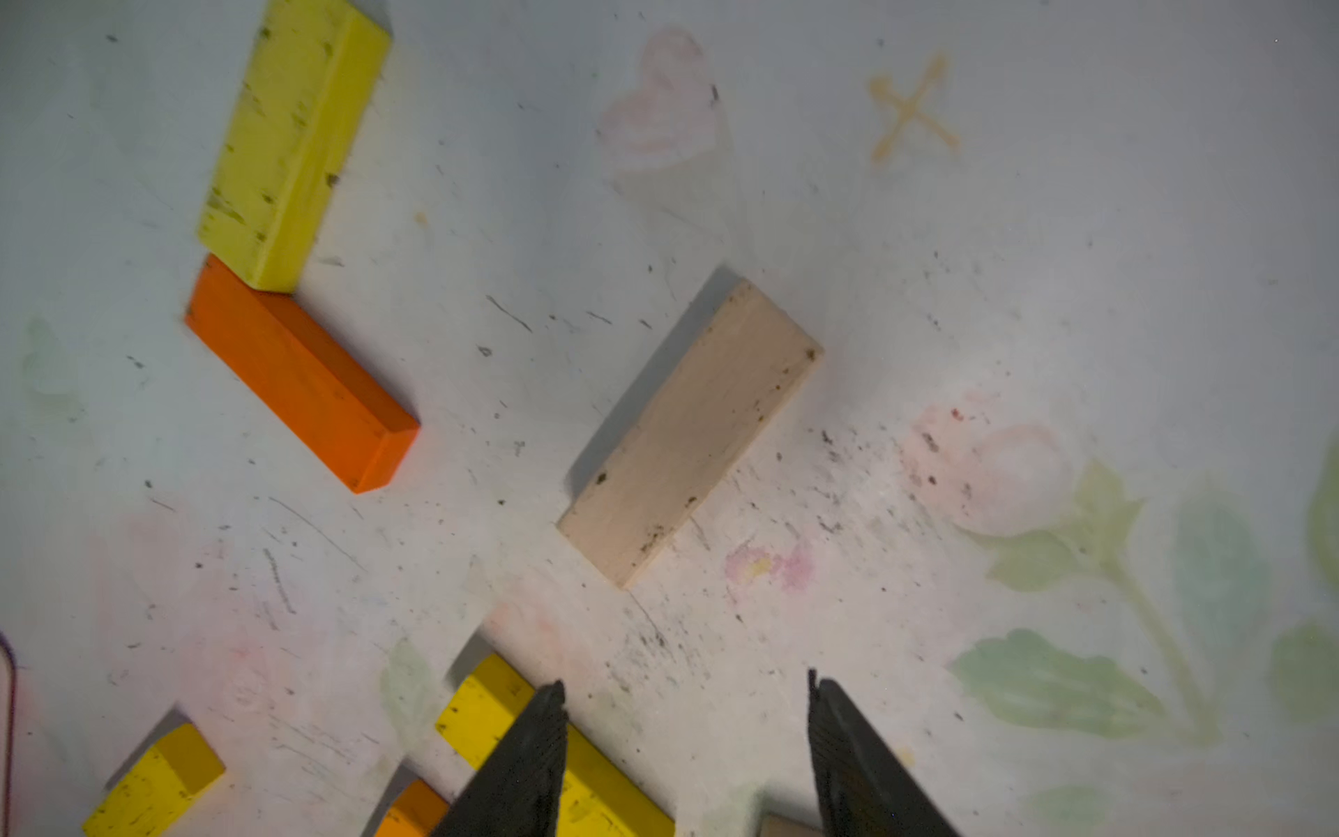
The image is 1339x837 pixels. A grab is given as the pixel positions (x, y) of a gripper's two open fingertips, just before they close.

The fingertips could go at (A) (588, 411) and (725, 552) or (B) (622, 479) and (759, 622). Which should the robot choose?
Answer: A

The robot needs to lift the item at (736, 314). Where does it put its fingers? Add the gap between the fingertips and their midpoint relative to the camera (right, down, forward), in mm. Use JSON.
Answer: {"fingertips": [[623, 382], [750, 500]], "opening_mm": 52, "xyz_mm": [3, 2, 144]}

